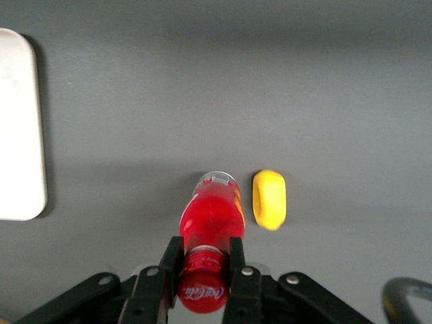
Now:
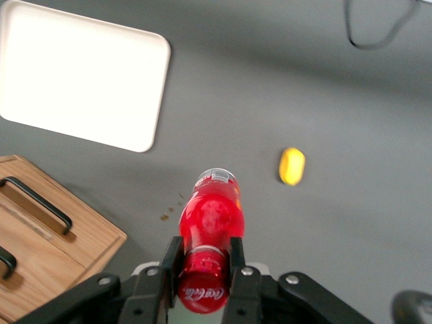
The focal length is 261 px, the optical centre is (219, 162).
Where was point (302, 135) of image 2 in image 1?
[276, 145]
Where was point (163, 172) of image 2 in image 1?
[75, 242]
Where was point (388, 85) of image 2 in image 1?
[403, 35]
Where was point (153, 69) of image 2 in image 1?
[16, 86]
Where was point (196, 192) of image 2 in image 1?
moved
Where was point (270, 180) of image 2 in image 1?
hidden
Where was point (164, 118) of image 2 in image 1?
[54, 160]
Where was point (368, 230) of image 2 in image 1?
[415, 273]
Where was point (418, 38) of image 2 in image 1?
out of view
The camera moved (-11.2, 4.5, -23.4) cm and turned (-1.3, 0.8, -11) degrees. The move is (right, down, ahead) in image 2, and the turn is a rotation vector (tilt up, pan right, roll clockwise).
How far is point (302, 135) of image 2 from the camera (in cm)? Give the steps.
Same point in image 1: (276, 145)
Lens distortion: small
Corrected for the turn = (276, 145) rotated by (1.3, -0.8, 11) degrees = (275, 150)
Disparity in x = 275 − 302 = -27 px
Pixels from centre = 275 − 219 = 56 px
Depth = (focal length × move right − pixels from centre × move ahead) ÷ disparity = (261 × (-11.2) − 56 × (-23.4)) ÷ (-27) = (-2923.2 − (-1310.4)) ÷ (-27) = -1612.8 ÷ (-27) = 59.7 cm
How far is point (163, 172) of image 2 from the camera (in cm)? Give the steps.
Same point in image 1: (75, 242)
Lens distortion: small
Corrected for the turn = (75, 242) rotated by (1.3, -0.8, 11) degrees = (59, 207)
Disparity in x = 59 − 163 = -104 px
Pixels from centre = 59 − 219 = -160 px
Depth = (focal length × move right − pixels from centre × move ahead) ÷ disparity = (261 × (-11.2) − (-160) × (-23.4)) ÷ (-104) = (-2923.2 − 3744) ÷ (-104) = -6667.2 ÷ (-104) = 64.1 cm
